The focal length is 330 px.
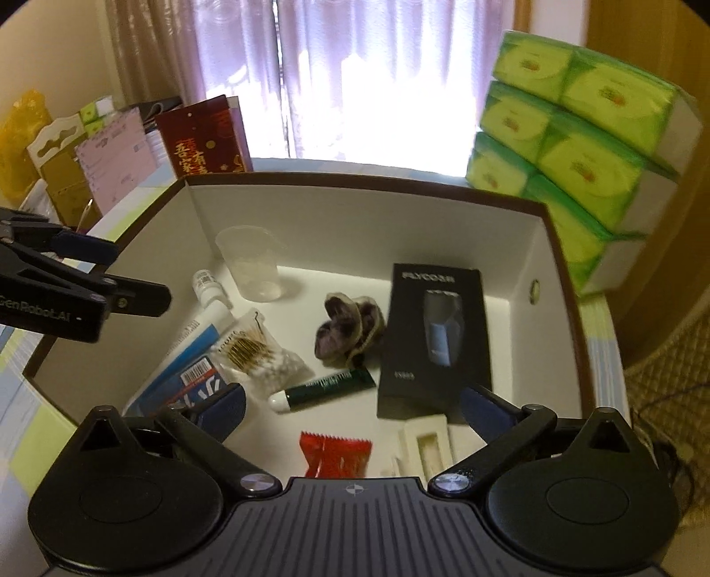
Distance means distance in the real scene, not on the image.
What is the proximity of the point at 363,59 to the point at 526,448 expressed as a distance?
1.247 metres

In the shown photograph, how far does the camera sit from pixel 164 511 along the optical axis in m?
0.040

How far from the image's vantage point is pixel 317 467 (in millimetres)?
202

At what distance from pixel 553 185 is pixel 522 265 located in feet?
0.396

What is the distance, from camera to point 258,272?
306mm

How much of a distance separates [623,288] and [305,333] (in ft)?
1.198

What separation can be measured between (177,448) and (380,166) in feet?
1.539

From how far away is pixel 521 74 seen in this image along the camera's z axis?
0.290 meters

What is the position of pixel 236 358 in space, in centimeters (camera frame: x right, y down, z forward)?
(-8.6, 4.9, 24.2)

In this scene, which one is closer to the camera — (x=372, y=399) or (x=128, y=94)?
(x=372, y=399)

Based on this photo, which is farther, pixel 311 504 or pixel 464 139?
pixel 464 139

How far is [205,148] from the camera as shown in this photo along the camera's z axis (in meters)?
0.358

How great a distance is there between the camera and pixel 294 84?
1.061m

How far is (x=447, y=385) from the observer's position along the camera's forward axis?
0.195 m

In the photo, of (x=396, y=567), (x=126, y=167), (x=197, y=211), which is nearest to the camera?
(x=396, y=567)

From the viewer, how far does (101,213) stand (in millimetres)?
861

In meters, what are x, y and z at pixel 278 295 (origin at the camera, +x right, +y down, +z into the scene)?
(-0.066, -0.001, 0.316)

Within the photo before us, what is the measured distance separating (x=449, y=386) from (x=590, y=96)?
0.311 meters

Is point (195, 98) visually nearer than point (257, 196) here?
No

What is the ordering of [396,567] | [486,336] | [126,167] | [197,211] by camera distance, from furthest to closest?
[126,167]
[197,211]
[486,336]
[396,567]

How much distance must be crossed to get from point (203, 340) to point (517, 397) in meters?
0.261

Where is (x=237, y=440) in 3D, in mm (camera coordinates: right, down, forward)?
(-84, 112, 224)

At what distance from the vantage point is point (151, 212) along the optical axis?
0.242 meters
